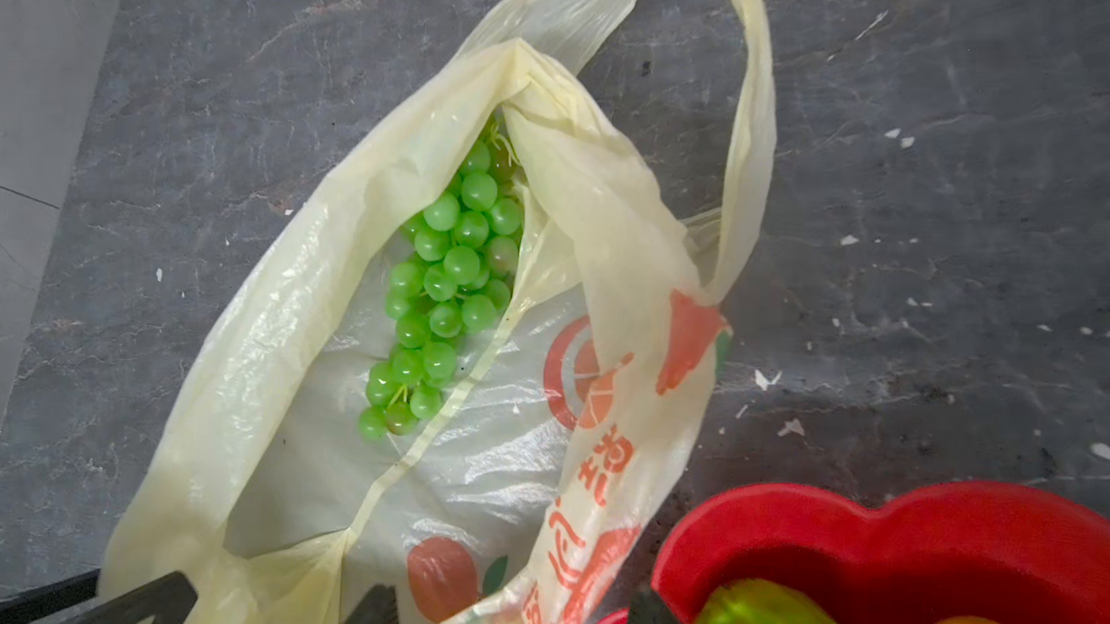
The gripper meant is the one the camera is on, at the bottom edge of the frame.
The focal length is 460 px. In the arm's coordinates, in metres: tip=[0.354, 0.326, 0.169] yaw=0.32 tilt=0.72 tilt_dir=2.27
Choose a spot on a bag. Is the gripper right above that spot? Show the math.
Bag: at (294, 514)
Spot straight below the gripper: (572, 539)
Offset right in the picture ≈ -0.191 m
Offset up in the picture ≈ -0.008 m (measured parallel to the ground, though from here the point appears above the landing spot)
Picture right, in the arm's axes = (cos(yaw), sin(yaw)) = (cos(0.32), sin(0.32)) = (0.949, 0.315)
Picture up, in the arm's axes = (-sin(yaw), cos(yaw)) = (-0.315, 0.949)
Move = offset right × picture right + offset up × picture up = -0.191 × (0.949, 0.315) + (-0.008) × (-0.315, 0.949) = (-0.179, -0.068) m
Goal = tip + move = (0.354, 0.326) + (-0.179, -0.068) = (0.175, 0.258) m
Distance to move = √((-0.179)² + (-0.068)²) = 0.191 m
Lined up (within 0.02 m)? 0.191 ≥ 0.02, so no
